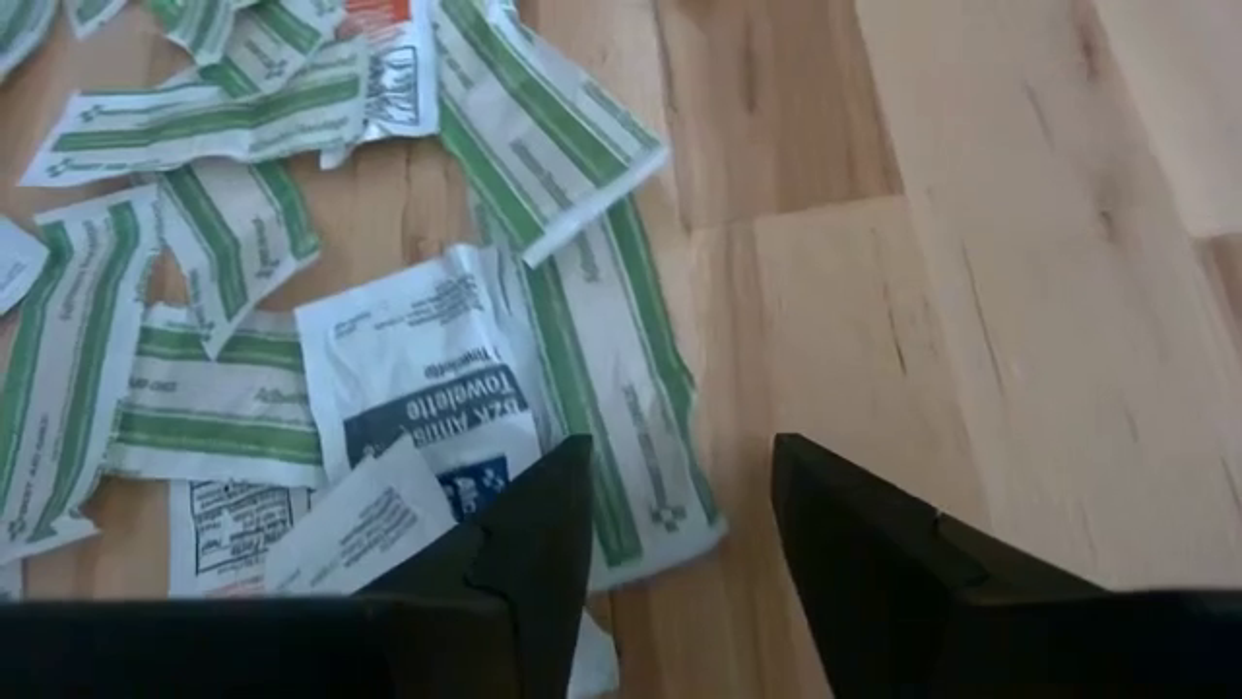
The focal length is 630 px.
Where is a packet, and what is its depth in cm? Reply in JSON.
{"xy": [66, 379], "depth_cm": 14.5}
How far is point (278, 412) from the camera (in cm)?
13.0
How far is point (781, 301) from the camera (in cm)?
11.9
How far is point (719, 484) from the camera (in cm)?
11.2
